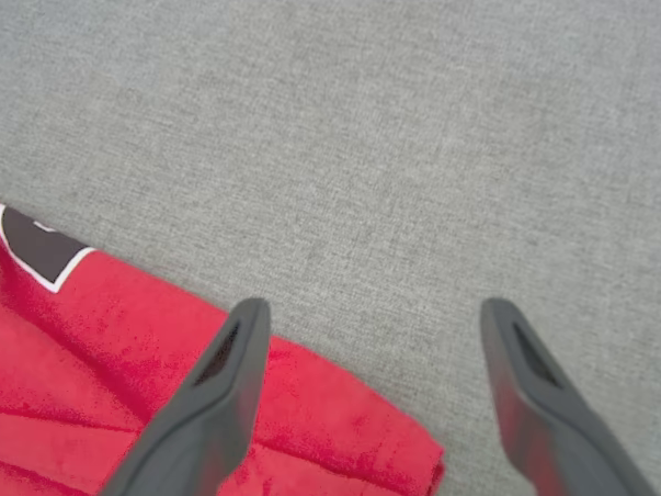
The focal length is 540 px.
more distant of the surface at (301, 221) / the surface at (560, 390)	the surface at (301, 221)
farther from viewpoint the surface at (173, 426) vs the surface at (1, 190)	the surface at (1, 190)
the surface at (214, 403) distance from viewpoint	3.2 inches
